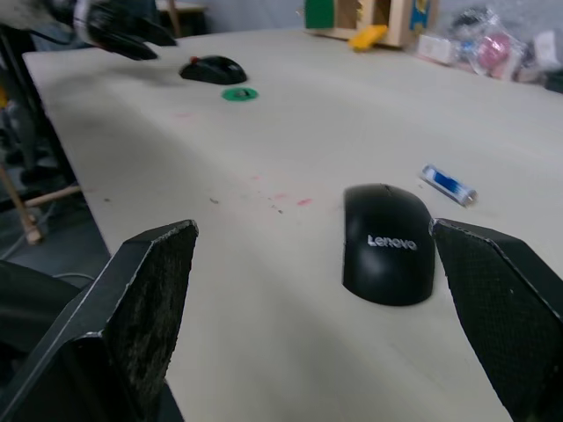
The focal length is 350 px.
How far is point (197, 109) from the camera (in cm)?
42.4
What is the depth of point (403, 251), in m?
0.191
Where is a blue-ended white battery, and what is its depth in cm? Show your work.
Pixel: (462, 193)
Endpoints: (422, 171), (474, 201)
Size in pixels = √((474 − 422)² + (201 − 171)²) = 60 px
True size ≈ 4.7 cm
Distance from the camera = focal length × true size / size in pixels = 350 × 4.7 / 60 = 27.4 cm
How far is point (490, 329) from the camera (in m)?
0.074
